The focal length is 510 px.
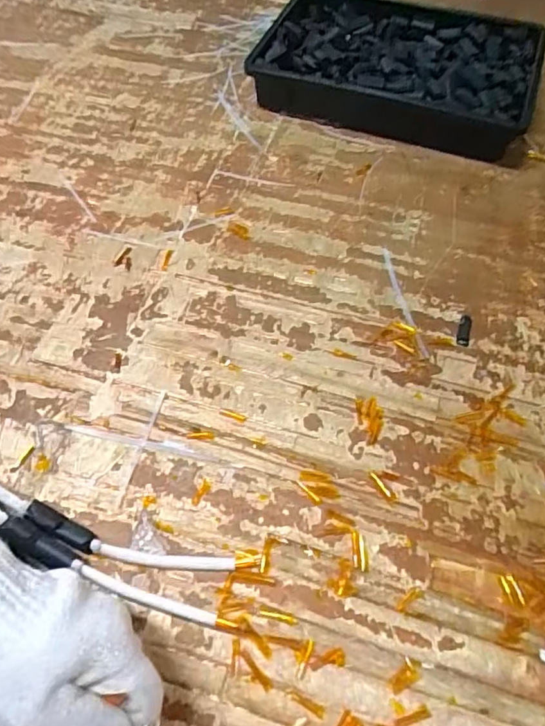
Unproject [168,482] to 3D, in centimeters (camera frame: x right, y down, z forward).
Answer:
(-9.1, 10.4, 45.1)

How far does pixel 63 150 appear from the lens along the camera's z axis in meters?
0.660

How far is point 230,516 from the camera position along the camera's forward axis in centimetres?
43.6

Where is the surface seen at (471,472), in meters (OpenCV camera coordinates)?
(0.176, 0.096, 0.449)

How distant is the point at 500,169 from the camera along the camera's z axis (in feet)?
2.094

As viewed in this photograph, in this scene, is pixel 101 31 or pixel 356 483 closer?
pixel 356 483

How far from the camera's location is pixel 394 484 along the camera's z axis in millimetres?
445

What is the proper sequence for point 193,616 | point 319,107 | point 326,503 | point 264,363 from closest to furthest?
point 193,616
point 326,503
point 264,363
point 319,107

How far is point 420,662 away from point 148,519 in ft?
0.774

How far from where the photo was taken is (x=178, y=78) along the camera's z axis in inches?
28.57

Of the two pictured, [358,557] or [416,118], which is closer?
[358,557]

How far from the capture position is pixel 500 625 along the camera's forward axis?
1.281ft

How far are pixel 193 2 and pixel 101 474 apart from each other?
0.810m

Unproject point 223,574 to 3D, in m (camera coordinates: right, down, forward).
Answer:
(-0.039, 0.167, 0.411)

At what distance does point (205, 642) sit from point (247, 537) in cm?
8.0

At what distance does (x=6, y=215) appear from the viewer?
604 mm

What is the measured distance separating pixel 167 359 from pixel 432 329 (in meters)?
0.273

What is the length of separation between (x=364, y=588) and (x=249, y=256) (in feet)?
1.177

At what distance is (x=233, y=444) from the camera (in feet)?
1.539

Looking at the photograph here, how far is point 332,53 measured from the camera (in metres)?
0.642

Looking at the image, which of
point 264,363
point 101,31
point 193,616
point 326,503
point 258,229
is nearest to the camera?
point 193,616

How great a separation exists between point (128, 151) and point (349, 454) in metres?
0.488

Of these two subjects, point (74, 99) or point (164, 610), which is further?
point (74, 99)
